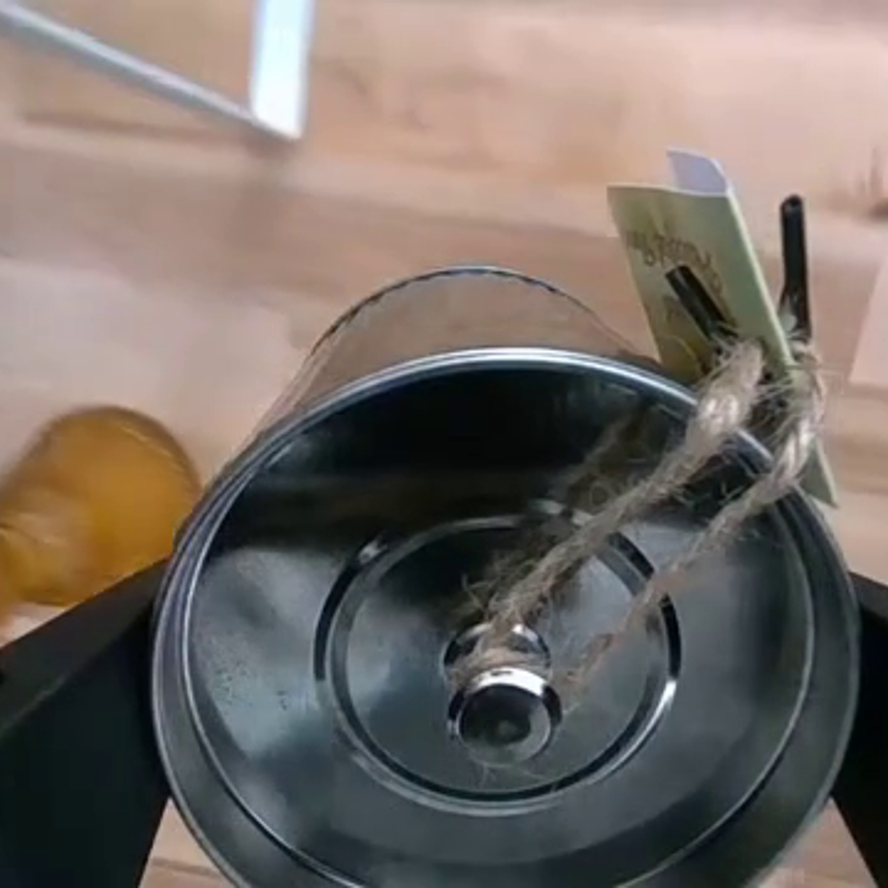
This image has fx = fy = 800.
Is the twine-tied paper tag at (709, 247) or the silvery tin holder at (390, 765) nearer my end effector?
the silvery tin holder
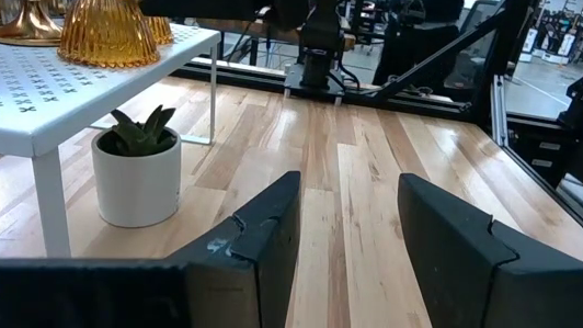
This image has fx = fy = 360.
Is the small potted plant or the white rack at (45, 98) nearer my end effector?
the white rack
